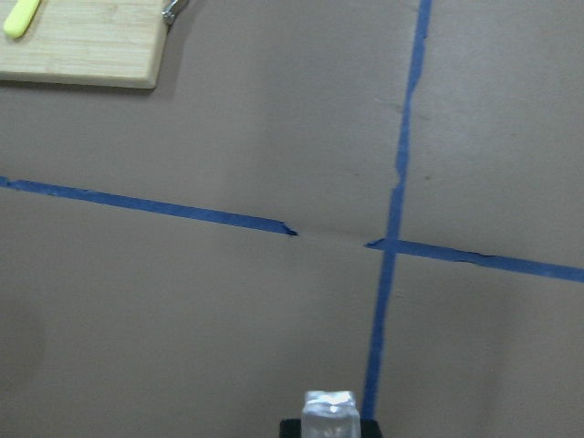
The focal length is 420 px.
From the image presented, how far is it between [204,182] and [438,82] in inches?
7.76

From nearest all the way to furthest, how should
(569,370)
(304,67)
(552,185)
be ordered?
(569,370), (552,185), (304,67)

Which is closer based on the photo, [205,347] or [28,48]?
[205,347]

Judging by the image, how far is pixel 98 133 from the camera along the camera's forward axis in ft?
1.17

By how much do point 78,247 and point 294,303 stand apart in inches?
7.13

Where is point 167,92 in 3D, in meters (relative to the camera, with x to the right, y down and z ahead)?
(-0.105, -0.104, 0.352)

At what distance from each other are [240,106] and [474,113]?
18.1 cm

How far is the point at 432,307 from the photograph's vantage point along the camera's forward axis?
297 millimetres

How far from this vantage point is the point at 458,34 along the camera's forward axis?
1.079 feet

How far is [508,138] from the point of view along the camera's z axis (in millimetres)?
310

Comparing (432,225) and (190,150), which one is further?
(190,150)

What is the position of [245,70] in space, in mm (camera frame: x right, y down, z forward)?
(-39, -120, 344)

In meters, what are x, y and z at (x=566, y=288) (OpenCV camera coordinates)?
(0.187, 0.049, 0.288)

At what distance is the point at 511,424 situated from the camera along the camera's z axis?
0.914ft

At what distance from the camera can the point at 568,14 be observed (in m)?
0.32

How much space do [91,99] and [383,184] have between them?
0.843 feet

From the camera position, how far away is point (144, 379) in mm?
315

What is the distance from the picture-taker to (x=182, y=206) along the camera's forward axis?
0.33 meters

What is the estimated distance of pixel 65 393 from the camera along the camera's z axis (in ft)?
1.05

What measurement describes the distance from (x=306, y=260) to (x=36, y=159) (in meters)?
0.25

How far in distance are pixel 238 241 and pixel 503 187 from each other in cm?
19.9

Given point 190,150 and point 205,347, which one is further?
point 190,150

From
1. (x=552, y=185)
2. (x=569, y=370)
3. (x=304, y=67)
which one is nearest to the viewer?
(x=569, y=370)
